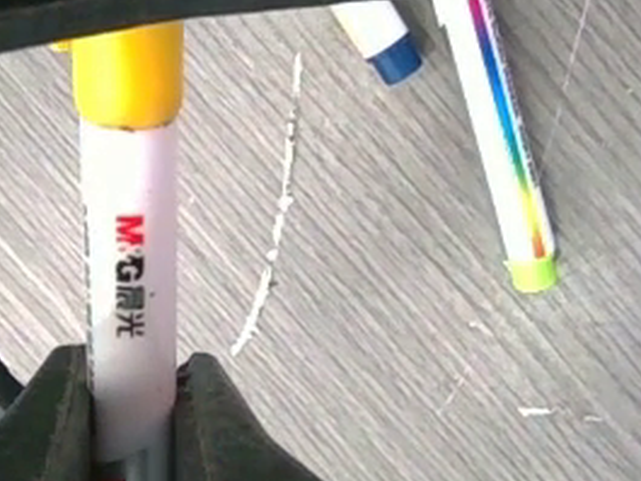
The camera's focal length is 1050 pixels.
Tell which is farther away: point (163, 344) or the cap at (126, 68). Tell me briefly.
That's point (163, 344).
Under 0.3 metres from the camera, point (380, 242)?
yep
Point (156, 138) or point (528, 313), farther from camera? Tell me briefly.
The more distant is point (528, 313).
I need to know if point (112, 240) is closer than 0.09 metres to the camera.
nope
Compute the norm of the vector from point (385, 112) to the cap at (126, 68). Tell me briefly.
Around 0.132 metres, point to point.
What's the straight distance from point (163, 344) over to point (380, 242)? Tell me briefly.
Around 0.121 metres.
